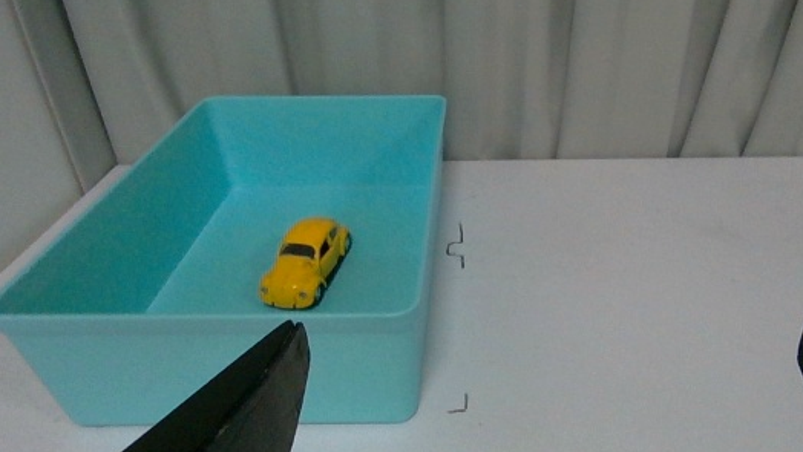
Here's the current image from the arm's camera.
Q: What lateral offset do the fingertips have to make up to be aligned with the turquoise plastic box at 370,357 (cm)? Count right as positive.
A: -7.5
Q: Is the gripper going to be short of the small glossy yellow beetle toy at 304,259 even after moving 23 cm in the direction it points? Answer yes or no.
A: yes
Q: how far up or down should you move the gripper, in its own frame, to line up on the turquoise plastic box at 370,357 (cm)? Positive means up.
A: -17.8
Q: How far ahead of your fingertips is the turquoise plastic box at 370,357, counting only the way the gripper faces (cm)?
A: 17.3
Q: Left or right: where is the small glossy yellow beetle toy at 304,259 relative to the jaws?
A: left
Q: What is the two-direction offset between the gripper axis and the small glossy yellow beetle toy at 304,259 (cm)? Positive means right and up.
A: (-14.7, -19.9)
